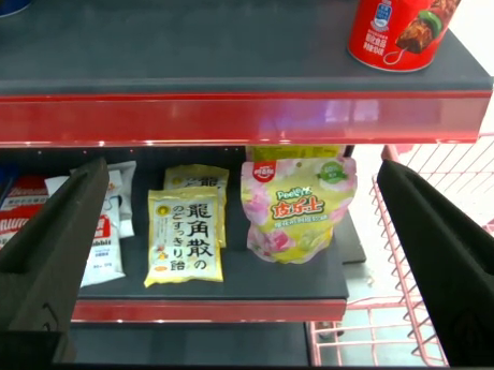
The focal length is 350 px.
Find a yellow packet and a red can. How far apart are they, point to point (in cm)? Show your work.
Yellow packet: at (184, 208), depth ≈ 67.1 cm
Red can: at (403, 17), depth ≈ 25.0 cm
Gap across the image ≈ 25.9 cm
Depth gap = 67.1 - 25.0 = 42.1 cm
Total distance = √(gap across the image² + depth gap²) = √(25.9² + 42.1²) = 49.4 cm
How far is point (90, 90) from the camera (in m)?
0.263
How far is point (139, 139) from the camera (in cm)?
27.4
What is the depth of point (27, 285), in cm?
7.3
